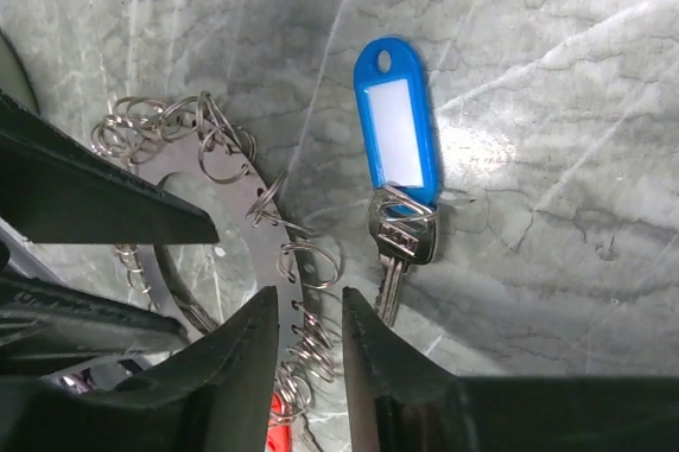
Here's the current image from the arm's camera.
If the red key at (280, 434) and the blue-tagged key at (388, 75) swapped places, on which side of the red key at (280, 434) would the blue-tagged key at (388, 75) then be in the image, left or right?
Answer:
left
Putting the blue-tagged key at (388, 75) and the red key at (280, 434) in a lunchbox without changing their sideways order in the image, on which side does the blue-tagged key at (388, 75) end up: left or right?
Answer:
right
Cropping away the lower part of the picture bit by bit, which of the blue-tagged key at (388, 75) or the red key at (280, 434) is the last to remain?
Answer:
the blue-tagged key
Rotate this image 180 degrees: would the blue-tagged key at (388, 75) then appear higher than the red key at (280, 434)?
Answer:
no
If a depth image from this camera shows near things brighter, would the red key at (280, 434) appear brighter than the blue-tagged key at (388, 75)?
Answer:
no
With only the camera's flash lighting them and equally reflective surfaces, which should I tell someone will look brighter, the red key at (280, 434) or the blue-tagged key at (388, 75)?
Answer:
the blue-tagged key
